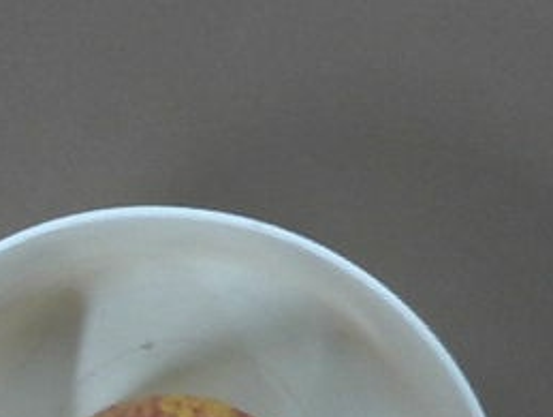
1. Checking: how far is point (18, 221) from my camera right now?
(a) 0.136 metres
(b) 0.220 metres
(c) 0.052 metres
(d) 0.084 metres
b
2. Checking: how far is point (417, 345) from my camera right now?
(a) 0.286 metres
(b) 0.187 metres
b
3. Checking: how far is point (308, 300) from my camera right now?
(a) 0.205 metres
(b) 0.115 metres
a
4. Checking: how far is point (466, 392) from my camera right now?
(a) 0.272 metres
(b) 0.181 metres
b
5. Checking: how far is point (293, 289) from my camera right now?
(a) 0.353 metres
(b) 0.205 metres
b
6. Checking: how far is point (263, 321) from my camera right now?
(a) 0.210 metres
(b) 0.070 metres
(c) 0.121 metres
a
